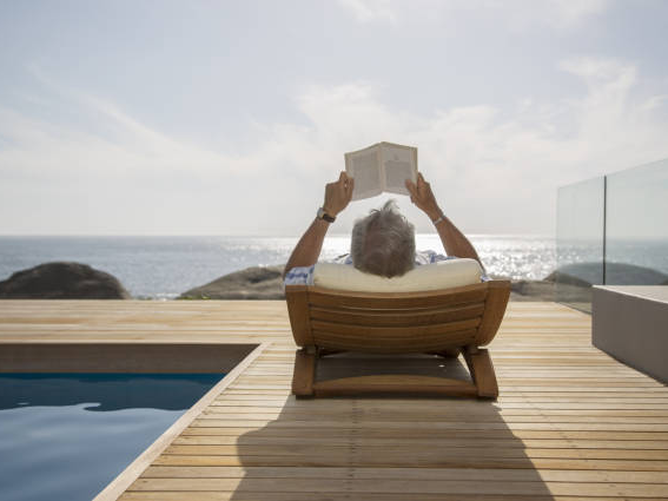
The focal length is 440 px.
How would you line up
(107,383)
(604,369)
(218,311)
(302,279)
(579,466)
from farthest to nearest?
(218,311)
(107,383)
(604,369)
(302,279)
(579,466)

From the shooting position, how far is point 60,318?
4.54m

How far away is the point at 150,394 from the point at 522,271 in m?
41.0

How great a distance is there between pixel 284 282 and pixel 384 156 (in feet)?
3.33

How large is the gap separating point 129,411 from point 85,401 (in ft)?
1.29

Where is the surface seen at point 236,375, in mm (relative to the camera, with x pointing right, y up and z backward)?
(-573, -732, -2592)

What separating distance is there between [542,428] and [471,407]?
33cm

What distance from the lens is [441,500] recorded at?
129 cm

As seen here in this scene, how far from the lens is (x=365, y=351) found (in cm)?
233

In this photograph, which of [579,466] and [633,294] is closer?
[579,466]

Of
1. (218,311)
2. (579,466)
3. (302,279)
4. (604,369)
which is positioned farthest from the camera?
(218,311)

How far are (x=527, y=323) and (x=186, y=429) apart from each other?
360cm

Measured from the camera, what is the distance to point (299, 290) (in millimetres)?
2005

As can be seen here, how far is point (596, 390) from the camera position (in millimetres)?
2400

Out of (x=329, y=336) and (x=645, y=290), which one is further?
(x=645, y=290)

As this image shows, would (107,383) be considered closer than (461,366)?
No

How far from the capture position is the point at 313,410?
6.73 feet

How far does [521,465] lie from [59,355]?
11.0 ft

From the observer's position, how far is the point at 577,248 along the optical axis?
5664mm

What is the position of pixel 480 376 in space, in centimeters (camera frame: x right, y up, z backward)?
(73, -63, -223)

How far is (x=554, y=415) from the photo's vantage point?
2.03 m

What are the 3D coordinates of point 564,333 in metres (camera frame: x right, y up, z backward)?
(2.02, -0.72, -3.93)

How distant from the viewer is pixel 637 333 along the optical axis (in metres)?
2.82
